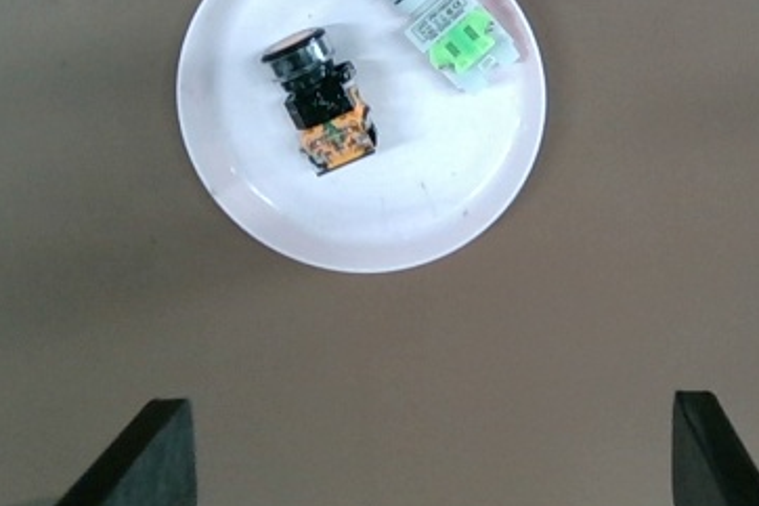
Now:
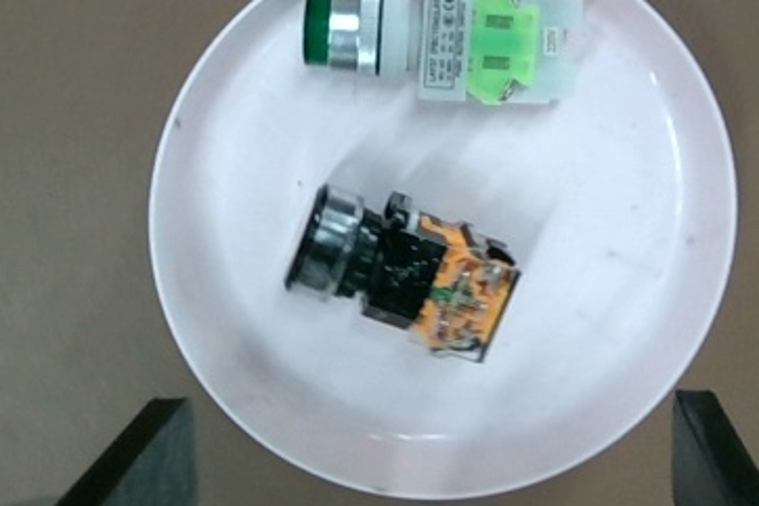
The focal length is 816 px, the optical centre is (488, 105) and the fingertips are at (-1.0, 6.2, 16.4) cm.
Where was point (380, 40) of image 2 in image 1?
out of view
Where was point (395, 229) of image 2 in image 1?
[337, 79]
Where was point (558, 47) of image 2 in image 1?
[487, 68]
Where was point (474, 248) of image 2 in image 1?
[363, 121]
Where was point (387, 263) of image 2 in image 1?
[319, 91]
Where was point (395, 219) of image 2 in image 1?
[340, 74]
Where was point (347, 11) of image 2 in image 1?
out of view
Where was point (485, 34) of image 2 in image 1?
[459, 32]
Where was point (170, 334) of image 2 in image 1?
[186, 30]
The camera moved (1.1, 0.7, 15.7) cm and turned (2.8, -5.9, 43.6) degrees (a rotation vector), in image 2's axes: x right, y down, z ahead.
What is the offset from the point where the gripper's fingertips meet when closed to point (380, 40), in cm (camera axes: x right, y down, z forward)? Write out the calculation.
In image 1: out of view, so can't triangulate
Estimated depth ≈ 23.6 cm
Right of the camera = (x − centre x) × depth ÷ focal length = (380 − 488) × 23.6 ÷ 816 = -3.1 cm
Down from the camera = (y − centre y) × depth ÷ focal length = (40 − 105) × 23.6 ÷ 816 = -1.9 cm
From the fingertips = (right, down, depth) − fingertips = (-3.1, -1.9, 23.6) − (-1.0, 6.2, 16.4) = (-2.1, -8.1, 7.2) cm
Would closing now pinch that exact spot? no
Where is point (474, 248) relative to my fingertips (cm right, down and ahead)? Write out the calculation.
In image 1: (363, 121)
Lens distortion: small
Without the rotation = (363, 121) rotated by (-2.8, 5.9, -43.6) degrees = (499, 208)
Shift in y = 208 − 248 = -40 px
Pixels from centre = 208 − 105 = 103 px
Depth = (focal length × move down − pixels from centre × move ahead) ÷ shift = (816 × 0.7 − 103 × 15.7) ÷ (-40) = (571.2 − 1617.1) ÷ (-40) = -1045.9 ÷ (-40) = 26.1 cm
Right of the camera = (x − centre x) × depth ÷ focal length = (474 − 488) × 26.1 ÷ 816 = -0.4 cm
Down from the camera = (y − centre y) × depth ÷ focal length = (248 − 105) × 26.1 ÷ 816 = 4.6 cm
From the fingertips = (right, down, depth) − fingertips = (-0.4, 4.6, 26.1) − (-1.0, 6.2, 16.4) = (0.6, -1.6, 9.7) cm
Would closing now pinch that exact spot? no
